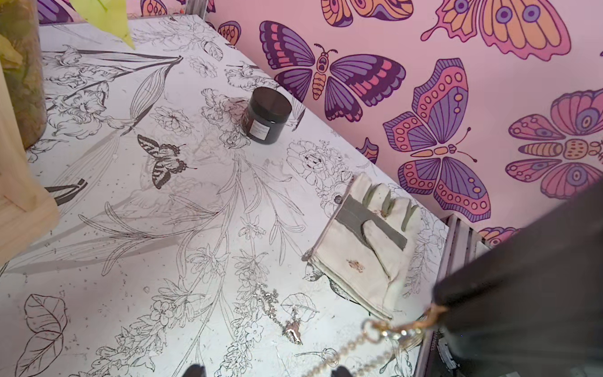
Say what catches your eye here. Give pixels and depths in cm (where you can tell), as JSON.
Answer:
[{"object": "necklace", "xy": [384, 332]}, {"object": "glove", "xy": [361, 245], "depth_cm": 46.1}]

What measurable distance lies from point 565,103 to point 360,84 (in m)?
0.318

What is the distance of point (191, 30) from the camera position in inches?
25.47

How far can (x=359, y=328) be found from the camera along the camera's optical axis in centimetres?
37.0

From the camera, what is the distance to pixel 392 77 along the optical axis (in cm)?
61.0

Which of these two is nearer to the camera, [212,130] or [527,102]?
[212,130]

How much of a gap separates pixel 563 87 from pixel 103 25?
24.11 inches

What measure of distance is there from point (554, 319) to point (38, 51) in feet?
1.329

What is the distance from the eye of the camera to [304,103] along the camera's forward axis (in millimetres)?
718

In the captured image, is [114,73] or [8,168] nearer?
[8,168]

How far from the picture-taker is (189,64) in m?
0.561

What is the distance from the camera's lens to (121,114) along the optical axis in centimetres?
40.5

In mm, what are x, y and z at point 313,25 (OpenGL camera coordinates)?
(19, 306, -640)

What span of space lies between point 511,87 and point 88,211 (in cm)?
63.2

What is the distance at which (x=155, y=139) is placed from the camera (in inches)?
15.92

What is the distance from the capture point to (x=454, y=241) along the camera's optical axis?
0.599 m

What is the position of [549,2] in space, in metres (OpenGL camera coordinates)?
(0.341, 0.239, -0.479)
